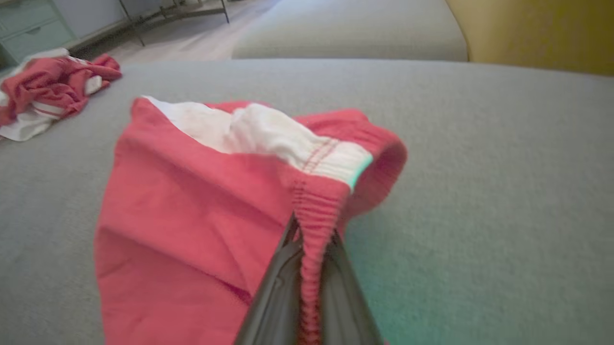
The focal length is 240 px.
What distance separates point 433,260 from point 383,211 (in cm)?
4.3

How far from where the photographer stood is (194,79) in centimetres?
34.6

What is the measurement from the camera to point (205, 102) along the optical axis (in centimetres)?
28.9

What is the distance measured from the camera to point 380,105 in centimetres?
24.3

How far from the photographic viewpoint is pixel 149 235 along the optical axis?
5.48 inches

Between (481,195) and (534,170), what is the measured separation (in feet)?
0.176

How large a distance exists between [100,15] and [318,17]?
2330 mm

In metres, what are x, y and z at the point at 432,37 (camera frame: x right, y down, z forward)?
(0.261, -0.324, 0.482)

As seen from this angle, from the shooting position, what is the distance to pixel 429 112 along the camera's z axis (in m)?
0.227

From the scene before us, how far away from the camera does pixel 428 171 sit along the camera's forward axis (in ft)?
0.593

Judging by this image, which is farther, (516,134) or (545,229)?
(516,134)

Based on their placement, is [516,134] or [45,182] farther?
[45,182]

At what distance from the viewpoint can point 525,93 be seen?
0.243 m

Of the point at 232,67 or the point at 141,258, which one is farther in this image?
the point at 232,67

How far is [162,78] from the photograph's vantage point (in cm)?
37.0

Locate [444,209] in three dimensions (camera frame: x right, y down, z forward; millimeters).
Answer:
(94, 12, 160)

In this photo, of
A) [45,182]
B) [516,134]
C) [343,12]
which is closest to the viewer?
[516,134]

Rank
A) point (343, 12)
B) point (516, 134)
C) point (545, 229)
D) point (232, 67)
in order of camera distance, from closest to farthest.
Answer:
point (545, 229) → point (516, 134) → point (232, 67) → point (343, 12)

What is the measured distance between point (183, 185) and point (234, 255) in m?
0.063

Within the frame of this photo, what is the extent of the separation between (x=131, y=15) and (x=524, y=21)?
2.873 metres

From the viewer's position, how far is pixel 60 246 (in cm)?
18.6

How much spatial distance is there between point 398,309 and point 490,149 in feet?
0.502

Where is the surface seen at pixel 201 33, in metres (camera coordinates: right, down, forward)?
(-0.865, -1.300, 1.893)
